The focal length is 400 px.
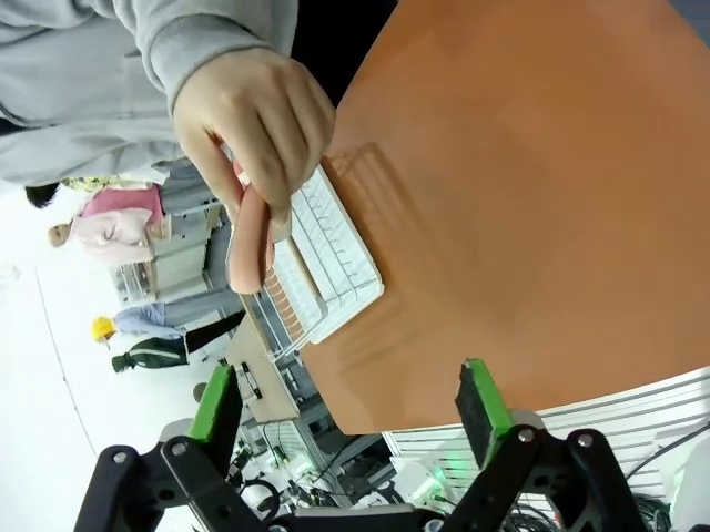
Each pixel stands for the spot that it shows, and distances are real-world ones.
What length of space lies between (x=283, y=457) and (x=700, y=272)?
2.473 metres

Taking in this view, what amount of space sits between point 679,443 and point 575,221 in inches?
14.05

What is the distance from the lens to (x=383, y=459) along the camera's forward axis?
2.373 m

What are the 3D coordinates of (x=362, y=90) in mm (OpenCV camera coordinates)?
(11, -303, 621)

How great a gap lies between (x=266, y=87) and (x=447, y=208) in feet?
1.166

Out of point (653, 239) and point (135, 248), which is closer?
point (653, 239)

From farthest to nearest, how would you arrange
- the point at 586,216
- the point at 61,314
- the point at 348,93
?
1. the point at 61,314
2. the point at 348,93
3. the point at 586,216

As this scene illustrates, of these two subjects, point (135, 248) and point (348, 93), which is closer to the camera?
point (348, 93)

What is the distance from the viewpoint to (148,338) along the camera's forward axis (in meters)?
4.034

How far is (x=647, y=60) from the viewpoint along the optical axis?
0.880ft

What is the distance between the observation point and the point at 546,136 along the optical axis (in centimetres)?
39.6

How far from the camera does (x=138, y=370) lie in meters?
4.318

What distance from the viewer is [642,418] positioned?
0.447 meters

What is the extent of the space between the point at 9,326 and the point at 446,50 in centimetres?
547.4

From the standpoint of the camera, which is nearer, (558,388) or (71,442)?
(558,388)

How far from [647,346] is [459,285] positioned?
11.46 inches

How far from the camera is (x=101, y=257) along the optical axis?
2.420 metres

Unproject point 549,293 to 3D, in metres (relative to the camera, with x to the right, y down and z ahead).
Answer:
(0.238, 0.024, 0.456)

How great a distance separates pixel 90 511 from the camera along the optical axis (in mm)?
75

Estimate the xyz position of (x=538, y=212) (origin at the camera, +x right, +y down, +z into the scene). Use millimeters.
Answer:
(214, -72, 437)

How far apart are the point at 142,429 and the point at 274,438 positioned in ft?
8.797

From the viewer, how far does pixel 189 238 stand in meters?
4.732

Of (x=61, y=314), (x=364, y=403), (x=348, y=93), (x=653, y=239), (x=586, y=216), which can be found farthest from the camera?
(x=61, y=314)
